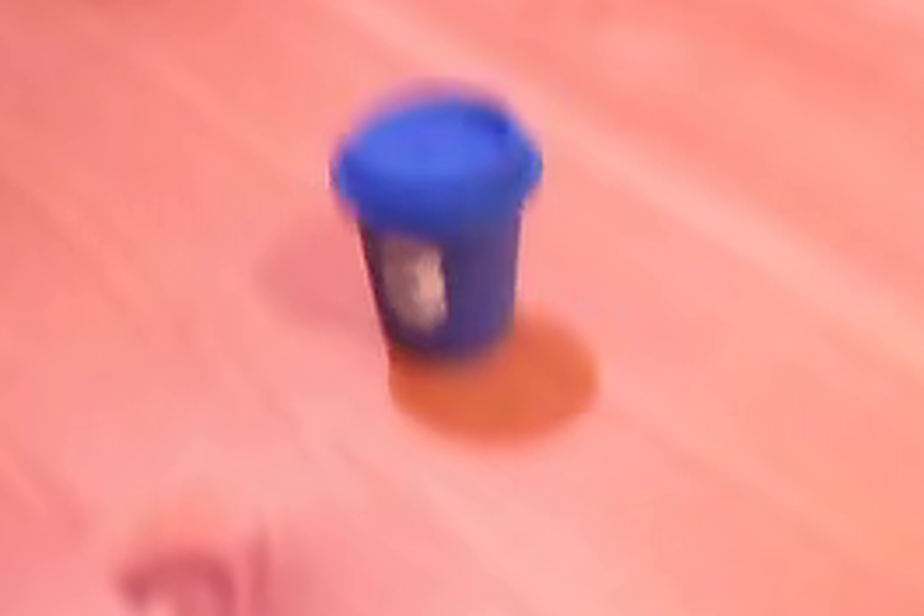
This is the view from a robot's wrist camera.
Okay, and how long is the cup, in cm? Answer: 4.6 centimetres, roughly.
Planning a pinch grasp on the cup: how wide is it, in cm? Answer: Something like 3.0 centimetres.
